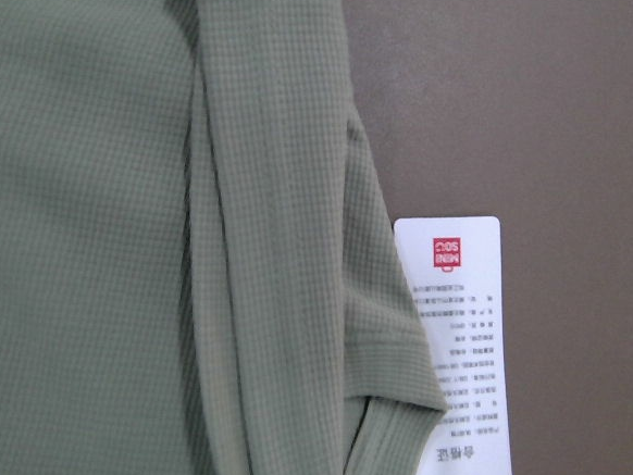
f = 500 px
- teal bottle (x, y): not in this picture
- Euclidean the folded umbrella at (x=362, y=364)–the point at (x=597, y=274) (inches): not in this picture
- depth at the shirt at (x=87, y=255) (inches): 6
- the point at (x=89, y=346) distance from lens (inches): 6
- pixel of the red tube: can't see any red tube
